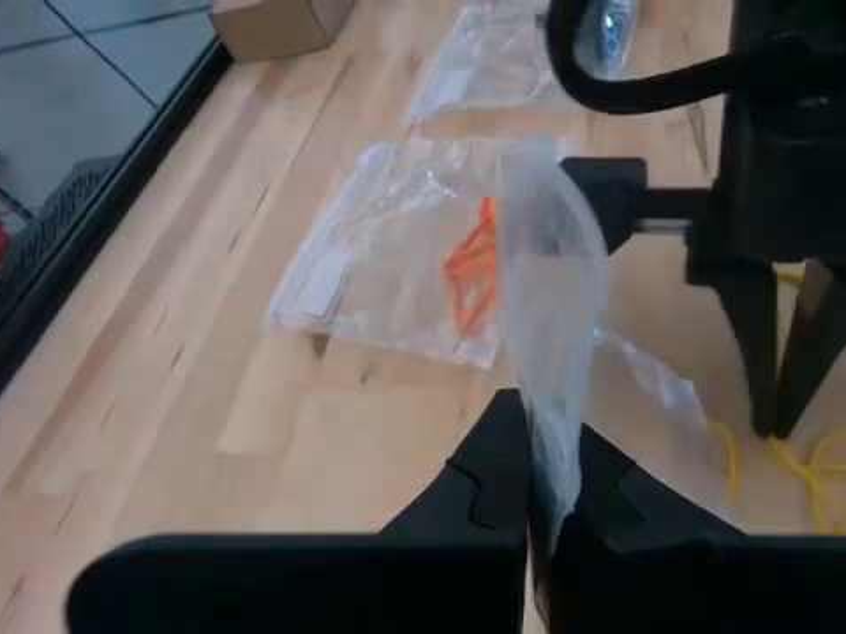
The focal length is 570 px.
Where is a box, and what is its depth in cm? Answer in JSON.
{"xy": [274, 29], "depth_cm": 51.9}
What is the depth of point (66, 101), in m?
2.612
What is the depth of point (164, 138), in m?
0.492
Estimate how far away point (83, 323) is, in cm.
38.3
